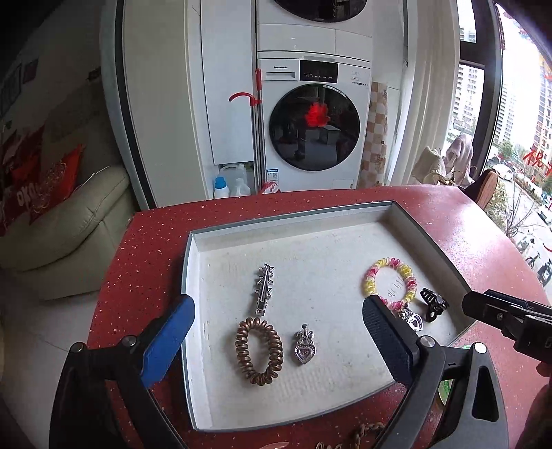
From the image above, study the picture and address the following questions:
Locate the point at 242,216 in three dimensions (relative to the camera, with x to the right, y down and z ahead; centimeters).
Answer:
(-5.3, -2.9, 31.5)

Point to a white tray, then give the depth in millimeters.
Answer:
(196, 262), 237 millimeters

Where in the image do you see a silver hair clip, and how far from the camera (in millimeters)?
[263, 288], 208 millimeters

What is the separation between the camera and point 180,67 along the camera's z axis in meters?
0.500

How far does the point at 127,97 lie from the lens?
1.705 feet

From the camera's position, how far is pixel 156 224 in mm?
306

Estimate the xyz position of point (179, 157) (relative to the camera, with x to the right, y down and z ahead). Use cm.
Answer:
(-38.8, -31.0, 73.3)

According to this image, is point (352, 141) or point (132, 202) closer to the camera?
point (132, 202)

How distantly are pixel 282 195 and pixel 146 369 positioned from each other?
1.078 ft

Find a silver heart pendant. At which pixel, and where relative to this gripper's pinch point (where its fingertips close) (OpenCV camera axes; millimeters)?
(304, 347), offset (22, 60, 32)

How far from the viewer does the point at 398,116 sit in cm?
110.8

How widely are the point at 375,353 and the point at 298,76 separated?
41.93 inches

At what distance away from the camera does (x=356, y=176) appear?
1.205 metres

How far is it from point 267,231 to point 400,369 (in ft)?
0.705

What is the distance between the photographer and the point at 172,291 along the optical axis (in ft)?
0.710

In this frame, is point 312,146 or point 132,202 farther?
point 312,146

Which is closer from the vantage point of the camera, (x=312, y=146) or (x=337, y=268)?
(x=337, y=268)

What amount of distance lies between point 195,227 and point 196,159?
573mm

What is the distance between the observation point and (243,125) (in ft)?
3.163

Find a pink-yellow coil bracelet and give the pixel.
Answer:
[389,282]

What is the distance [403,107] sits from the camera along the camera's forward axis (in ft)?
3.441

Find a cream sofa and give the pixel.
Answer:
(62, 220)

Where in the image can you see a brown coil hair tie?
(258,351)
